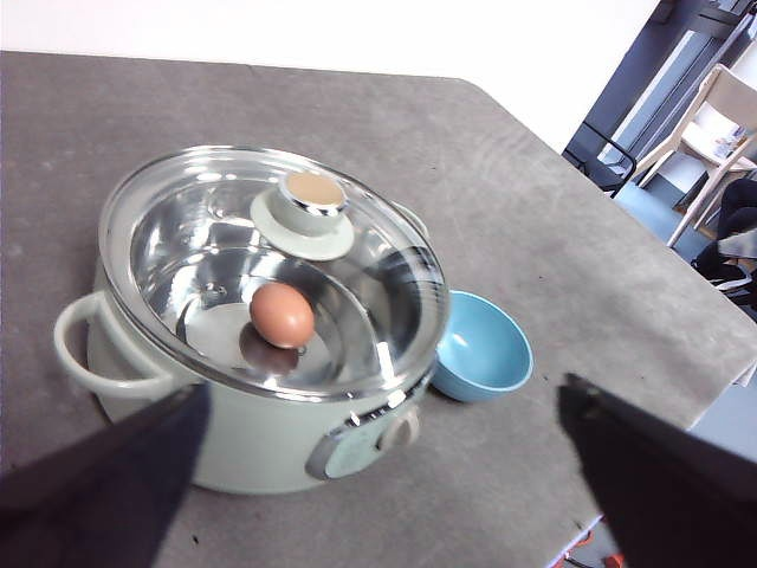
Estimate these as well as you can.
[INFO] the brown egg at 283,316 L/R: Left.
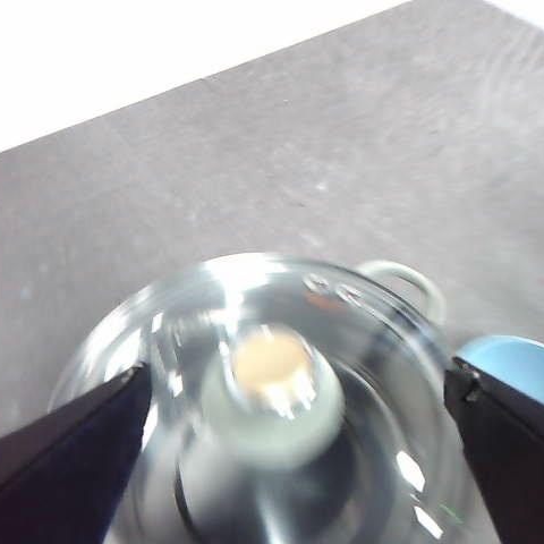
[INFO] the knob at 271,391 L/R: Left.
